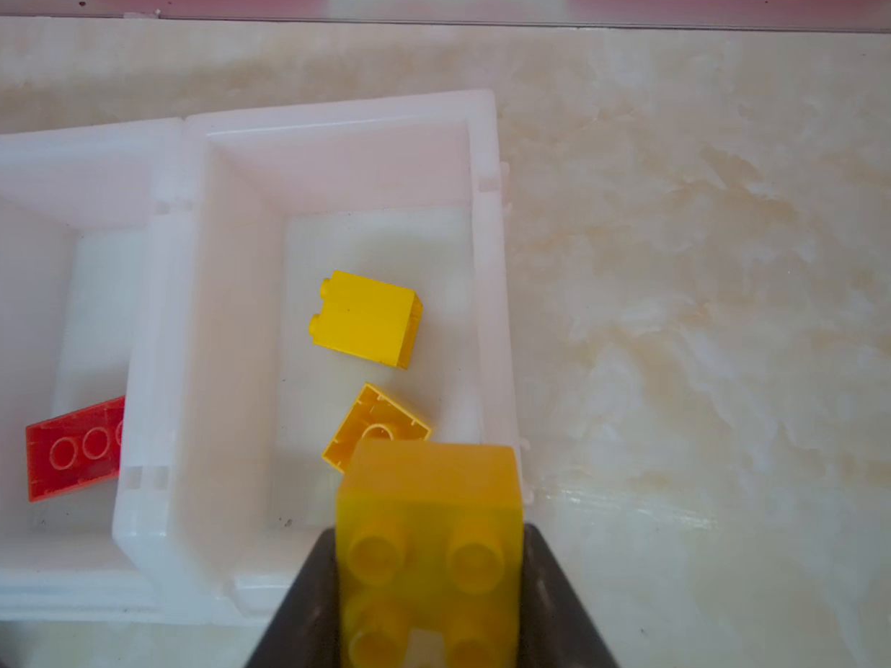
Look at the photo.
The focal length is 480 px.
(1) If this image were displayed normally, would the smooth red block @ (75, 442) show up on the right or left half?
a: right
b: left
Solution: b
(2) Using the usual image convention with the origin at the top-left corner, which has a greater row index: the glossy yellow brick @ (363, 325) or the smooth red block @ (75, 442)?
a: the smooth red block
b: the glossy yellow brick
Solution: a
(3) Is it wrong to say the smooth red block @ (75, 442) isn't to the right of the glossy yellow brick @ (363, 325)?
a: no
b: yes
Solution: a
